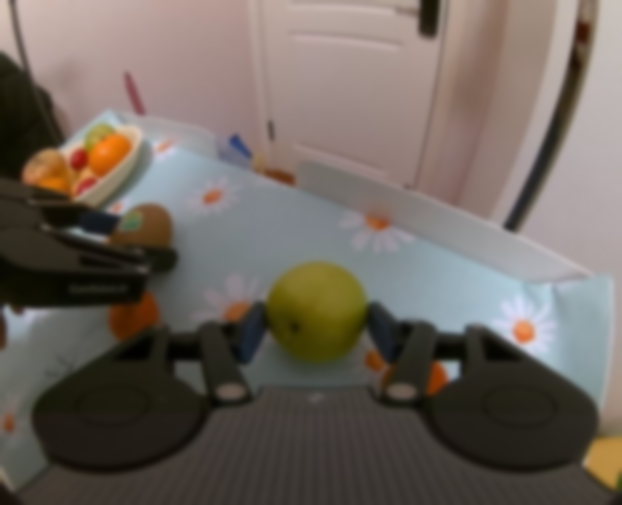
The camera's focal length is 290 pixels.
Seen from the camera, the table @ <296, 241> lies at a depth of 225 mm.
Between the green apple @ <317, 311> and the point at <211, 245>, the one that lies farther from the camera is the point at <211, 245>.
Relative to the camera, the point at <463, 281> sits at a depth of 194 mm.
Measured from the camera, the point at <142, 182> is 291 mm away.
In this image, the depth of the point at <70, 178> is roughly 303 mm.
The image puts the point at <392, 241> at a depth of 220 mm.
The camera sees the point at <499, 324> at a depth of 169 mm.
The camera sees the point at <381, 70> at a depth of 928 mm.
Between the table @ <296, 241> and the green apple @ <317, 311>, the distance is 111 mm.
